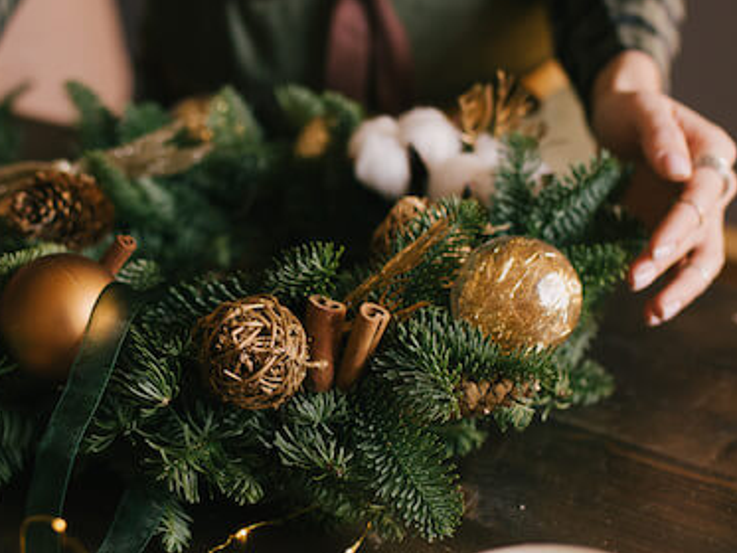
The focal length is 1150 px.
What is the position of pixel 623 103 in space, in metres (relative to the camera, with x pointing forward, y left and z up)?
(0.83, -0.17, 0.12)

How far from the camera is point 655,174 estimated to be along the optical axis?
80 cm

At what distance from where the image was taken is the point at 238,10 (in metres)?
1.15

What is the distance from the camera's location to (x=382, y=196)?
2.57 ft

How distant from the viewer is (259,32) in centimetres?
115

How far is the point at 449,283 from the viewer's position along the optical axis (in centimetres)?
67

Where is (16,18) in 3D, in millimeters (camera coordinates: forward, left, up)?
(1459, 455, 335)

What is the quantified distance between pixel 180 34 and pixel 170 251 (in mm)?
502

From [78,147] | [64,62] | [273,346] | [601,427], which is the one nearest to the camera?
[273,346]

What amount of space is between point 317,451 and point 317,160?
29 cm

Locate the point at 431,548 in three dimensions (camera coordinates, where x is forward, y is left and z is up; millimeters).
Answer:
(637, -34, -149)

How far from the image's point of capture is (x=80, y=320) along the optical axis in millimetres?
613

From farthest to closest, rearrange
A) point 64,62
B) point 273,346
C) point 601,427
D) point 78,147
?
point 64,62 → point 78,147 → point 601,427 → point 273,346

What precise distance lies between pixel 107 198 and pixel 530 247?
29 centimetres

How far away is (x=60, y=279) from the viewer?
0.62 metres

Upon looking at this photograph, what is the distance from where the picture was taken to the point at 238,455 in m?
0.62

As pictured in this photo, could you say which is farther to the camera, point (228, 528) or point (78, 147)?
point (78, 147)

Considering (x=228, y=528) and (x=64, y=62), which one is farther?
(x=64, y=62)

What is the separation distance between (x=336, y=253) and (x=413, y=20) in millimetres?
515

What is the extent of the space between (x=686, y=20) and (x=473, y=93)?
1.21 meters

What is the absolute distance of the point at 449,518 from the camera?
1.96 feet

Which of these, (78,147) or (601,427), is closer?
(601,427)

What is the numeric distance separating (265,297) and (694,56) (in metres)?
1.51
